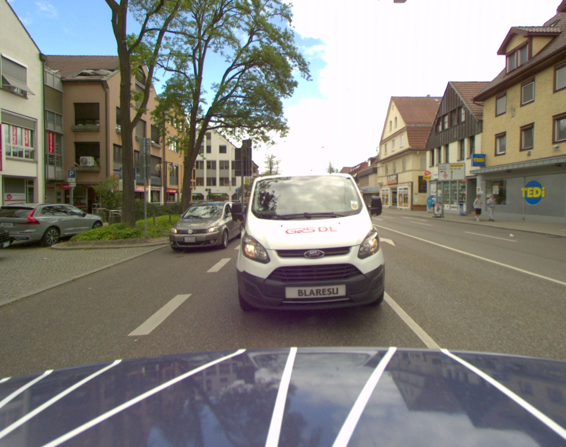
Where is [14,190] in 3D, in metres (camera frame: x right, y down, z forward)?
(-19.44, -2.50, 22.04)

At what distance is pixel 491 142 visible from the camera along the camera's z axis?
19520 millimetres

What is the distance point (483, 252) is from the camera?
8292 millimetres

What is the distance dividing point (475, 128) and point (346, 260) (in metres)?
23.8

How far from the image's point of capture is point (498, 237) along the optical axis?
37.1 ft

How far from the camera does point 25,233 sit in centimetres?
1094

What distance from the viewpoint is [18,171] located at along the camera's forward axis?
64.1 ft

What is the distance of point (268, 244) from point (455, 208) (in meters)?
25.9

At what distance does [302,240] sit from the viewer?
3.52 metres

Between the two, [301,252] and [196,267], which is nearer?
[301,252]

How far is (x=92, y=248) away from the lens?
10.6 m

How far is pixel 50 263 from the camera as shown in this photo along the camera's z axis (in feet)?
29.2

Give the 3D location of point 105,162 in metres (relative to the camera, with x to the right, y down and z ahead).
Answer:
(-14.64, -5.11, 24.67)

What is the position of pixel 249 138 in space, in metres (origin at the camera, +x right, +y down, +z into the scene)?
(-2.64, -6.91, 23.42)

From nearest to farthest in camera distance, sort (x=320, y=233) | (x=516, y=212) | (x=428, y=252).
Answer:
(x=320, y=233) < (x=428, y=252) < (x=516, y=212)

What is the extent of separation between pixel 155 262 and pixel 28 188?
71.8ft

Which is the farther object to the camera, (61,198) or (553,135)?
(61,198)

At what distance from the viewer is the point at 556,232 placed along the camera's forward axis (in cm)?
1256

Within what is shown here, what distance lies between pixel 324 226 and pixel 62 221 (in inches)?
502

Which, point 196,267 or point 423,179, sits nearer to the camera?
point 196,267

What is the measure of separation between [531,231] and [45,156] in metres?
29.9

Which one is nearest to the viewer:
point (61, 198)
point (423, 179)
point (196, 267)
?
point (196, 267)

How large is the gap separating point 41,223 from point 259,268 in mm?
11655
